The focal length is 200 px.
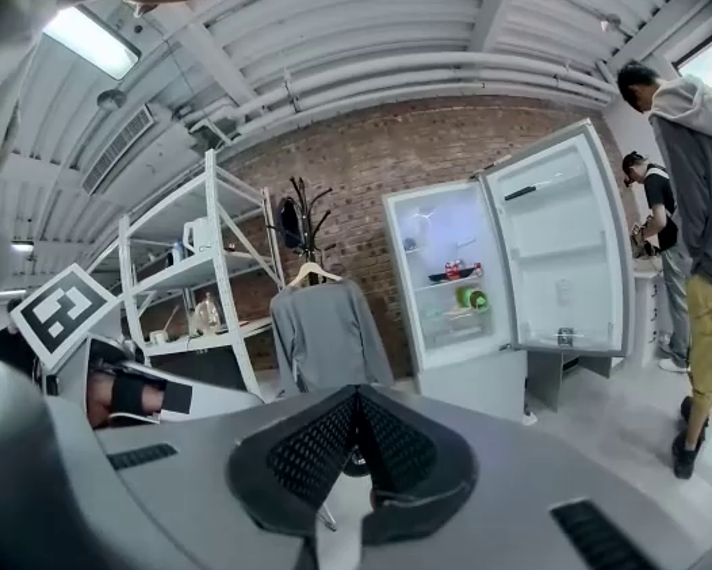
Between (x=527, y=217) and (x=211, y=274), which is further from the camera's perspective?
(x=211, y=274)

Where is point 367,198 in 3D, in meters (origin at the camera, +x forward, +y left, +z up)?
(1.386, -0.080, 0.612)

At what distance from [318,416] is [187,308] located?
209.9 cm

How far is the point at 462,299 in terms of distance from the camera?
3.545 feet

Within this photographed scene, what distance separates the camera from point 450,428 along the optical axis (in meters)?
0.062

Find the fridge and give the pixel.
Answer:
(454, 286)

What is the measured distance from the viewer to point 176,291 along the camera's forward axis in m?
1.541

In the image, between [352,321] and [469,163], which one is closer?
[352,321]

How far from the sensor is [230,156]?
58.33 inches

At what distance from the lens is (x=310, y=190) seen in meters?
1.427

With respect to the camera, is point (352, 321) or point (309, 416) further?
point (352, 321)

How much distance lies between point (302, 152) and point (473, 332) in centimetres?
170.7

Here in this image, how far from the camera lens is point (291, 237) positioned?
3.460 ft

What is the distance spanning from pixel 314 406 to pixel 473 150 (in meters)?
1.839

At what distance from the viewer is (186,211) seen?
1069 mm

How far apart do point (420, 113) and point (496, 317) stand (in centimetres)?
157.3

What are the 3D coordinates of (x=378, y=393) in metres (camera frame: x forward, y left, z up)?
(0.094, -0.011, -0.054)

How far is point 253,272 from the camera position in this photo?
1521 mm
